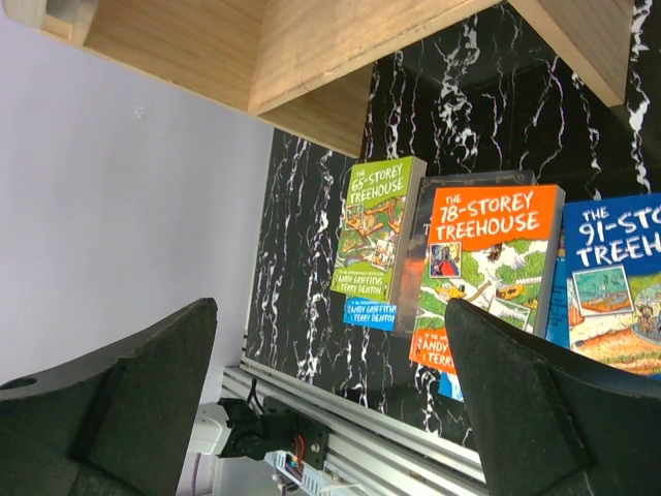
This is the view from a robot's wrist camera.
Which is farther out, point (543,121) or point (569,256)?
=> point (543,121)
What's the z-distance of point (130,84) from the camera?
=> roughly 32.6 inches
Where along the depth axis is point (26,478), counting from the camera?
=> roughly 2.4 inches
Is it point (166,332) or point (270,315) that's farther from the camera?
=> point (270,315)
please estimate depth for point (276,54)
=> roughly 20.3 inches
